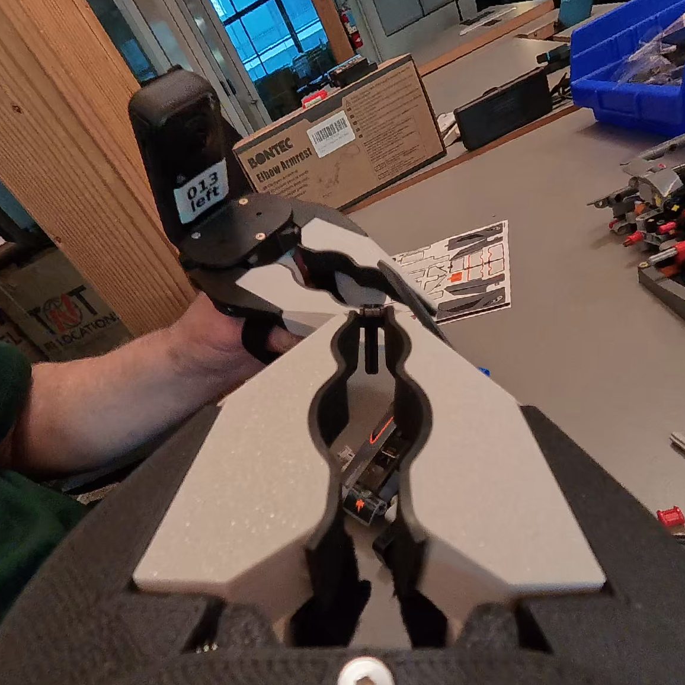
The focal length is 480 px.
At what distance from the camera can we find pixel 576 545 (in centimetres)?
6.5

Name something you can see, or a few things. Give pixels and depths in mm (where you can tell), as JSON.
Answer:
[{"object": "sub-assembly", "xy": [372, 461], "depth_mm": 251}, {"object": "small black pin", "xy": [370, 352]}]

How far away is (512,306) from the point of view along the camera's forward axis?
0.36 meters

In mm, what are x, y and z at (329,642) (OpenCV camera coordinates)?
(-5, 136, 212)

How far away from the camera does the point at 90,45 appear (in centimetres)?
66.5

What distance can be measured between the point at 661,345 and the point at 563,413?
7.0 centimetres

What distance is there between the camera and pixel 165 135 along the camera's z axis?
24.9 cm

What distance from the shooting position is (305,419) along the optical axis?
0.299ft

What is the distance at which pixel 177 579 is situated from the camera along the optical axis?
0.06 meters

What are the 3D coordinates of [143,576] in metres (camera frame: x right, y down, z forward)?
(-0.026, 0.032, 0.065)

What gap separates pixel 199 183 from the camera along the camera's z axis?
0.29 m

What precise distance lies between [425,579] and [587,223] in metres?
0.41

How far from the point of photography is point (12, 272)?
270.6 cm
